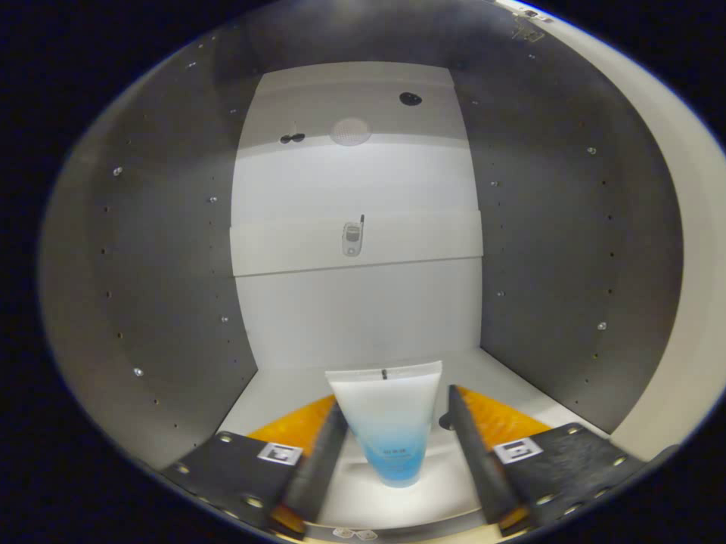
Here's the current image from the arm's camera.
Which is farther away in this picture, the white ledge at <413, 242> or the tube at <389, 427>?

white ledge

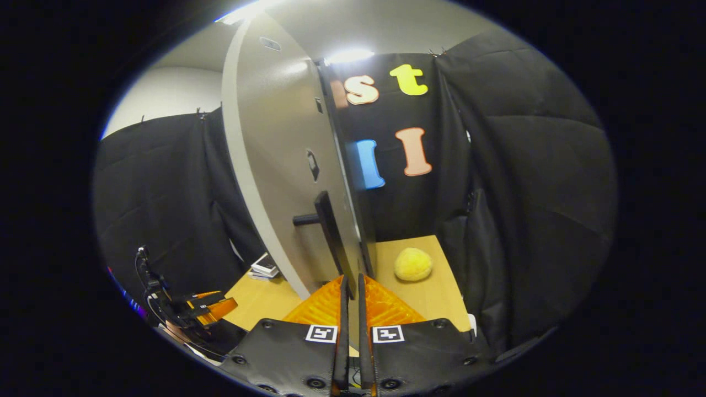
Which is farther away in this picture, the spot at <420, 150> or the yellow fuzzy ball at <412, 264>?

spot at <420, 150>

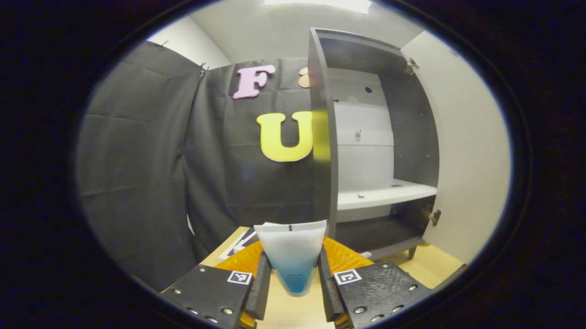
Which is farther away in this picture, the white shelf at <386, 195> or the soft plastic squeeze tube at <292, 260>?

white shelf

